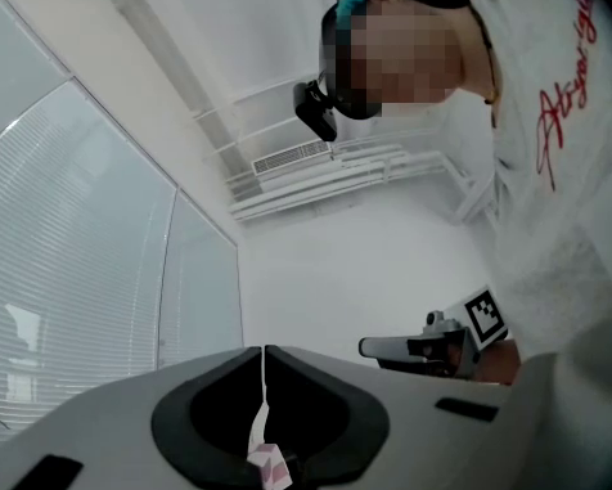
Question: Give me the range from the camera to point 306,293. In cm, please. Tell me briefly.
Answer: Point 306,293 sits 210 cm from the camera.

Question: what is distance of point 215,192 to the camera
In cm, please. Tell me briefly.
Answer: From where the picture was taken, point 215,192 is about 201 cm away.

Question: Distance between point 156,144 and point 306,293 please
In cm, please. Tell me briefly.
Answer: In the real scene, point 156,144 and point 306,293 are separated by 200 cm, point to point.

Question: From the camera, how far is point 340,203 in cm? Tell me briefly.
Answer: From the lens, point 340,203 is about 272 cm away.

